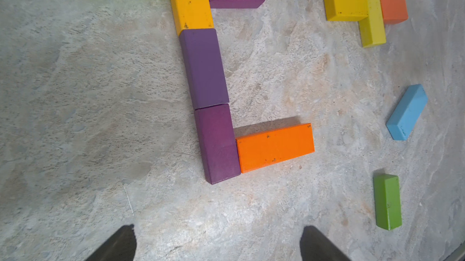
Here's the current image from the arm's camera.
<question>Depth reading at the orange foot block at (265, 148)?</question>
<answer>Roughly 0.183 m from the viewpoint.</answer>
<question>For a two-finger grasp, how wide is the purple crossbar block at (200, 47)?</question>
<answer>I'd estimate 0.030 m.</answer>
